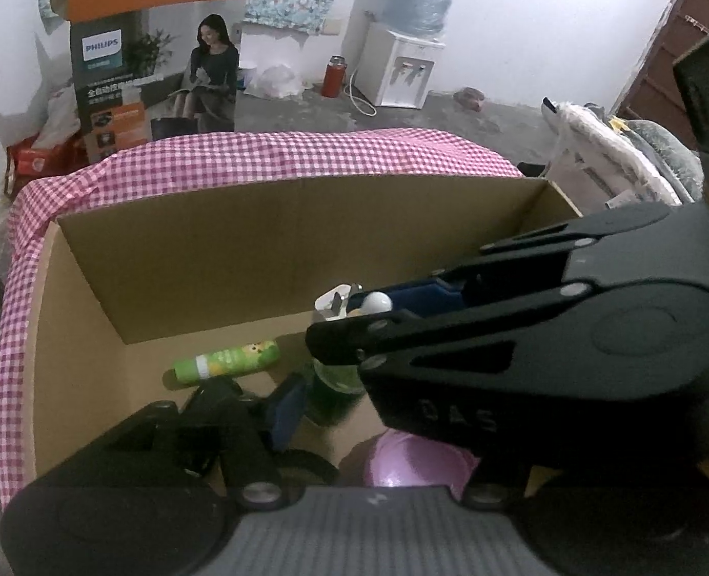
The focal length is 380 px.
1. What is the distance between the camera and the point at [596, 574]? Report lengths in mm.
33 mm
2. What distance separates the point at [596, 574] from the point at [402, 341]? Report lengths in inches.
3.0 in
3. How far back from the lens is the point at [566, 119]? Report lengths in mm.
582 mm
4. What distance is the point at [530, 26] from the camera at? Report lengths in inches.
60.1 in
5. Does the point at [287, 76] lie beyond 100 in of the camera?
Nope
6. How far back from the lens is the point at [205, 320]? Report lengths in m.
0.230 m
